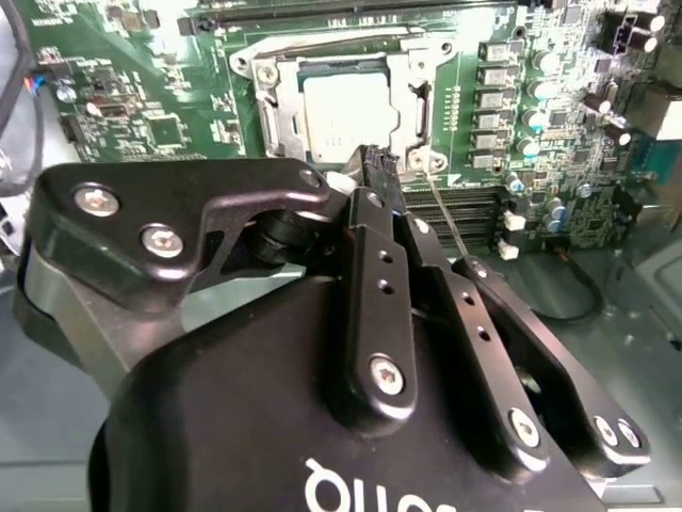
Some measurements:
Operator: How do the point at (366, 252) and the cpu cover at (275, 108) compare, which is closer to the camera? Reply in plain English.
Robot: The nearer one is the point at (366, 252).
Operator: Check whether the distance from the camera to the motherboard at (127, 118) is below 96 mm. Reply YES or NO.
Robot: NO
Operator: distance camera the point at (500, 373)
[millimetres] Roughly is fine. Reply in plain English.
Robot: The camera is 82 mm from the point at (500, 373).
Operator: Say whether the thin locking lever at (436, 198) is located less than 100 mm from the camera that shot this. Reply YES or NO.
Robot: NO
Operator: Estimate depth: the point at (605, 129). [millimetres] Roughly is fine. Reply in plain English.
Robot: About 211 mm from the camera.
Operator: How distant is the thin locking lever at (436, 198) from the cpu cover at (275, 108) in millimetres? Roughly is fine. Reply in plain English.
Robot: Somewhere around 99 mm.
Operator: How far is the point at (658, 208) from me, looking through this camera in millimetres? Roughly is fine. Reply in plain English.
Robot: I'd say 210 mm.
